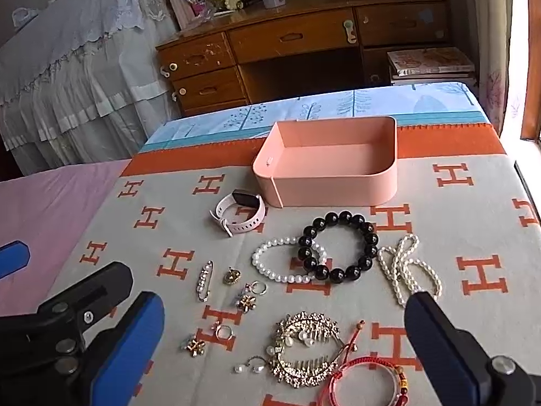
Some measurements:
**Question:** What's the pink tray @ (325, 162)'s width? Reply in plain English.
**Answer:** The width across the pink tray @ (325, 162) works out to 19.0 cm.

